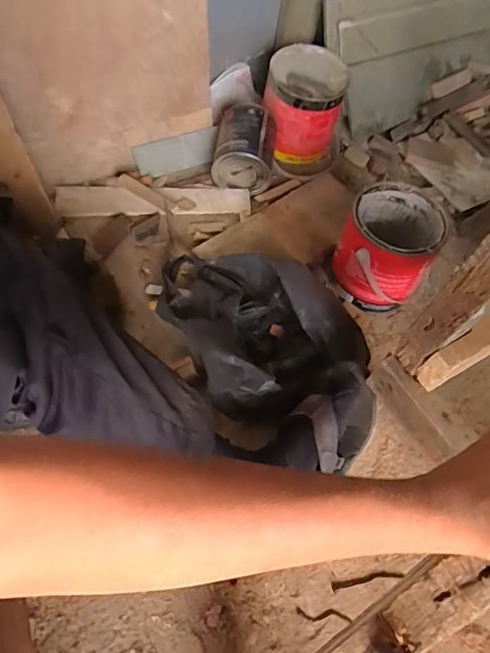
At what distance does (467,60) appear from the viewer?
3.666ft

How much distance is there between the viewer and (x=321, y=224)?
1056mm

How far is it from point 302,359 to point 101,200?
47.8 centimetres

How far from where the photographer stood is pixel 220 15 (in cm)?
101.6

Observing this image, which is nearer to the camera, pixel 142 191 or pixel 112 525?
pixel 112 525

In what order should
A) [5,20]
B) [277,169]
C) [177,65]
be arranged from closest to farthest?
[5,20] → [177,65] → [277,169]

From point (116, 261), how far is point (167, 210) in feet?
0.458

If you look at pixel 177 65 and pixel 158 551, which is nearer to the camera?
pixel 158 551

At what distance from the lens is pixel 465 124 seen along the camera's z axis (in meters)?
1.098

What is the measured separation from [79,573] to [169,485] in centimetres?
5.8

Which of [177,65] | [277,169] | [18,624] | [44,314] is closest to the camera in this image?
[44,314]

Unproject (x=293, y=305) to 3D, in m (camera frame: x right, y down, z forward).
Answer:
(0.072, -0.032, 0.728)

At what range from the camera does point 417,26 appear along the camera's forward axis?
40.77 inches

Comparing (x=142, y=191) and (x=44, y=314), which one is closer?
(x=44, y=314)

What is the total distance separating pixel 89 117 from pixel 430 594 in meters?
0.854

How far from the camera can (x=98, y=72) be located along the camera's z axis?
0.815m

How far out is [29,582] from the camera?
232 mm

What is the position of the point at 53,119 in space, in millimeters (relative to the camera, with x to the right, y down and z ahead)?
(-325, -350, 835)

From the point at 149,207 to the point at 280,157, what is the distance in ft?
0.944

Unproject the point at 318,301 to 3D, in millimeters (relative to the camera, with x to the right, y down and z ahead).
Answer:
(112, -38, 751)

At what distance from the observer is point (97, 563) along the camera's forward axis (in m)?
0.235

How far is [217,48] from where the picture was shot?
102.8cm

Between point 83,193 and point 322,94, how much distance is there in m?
0.478
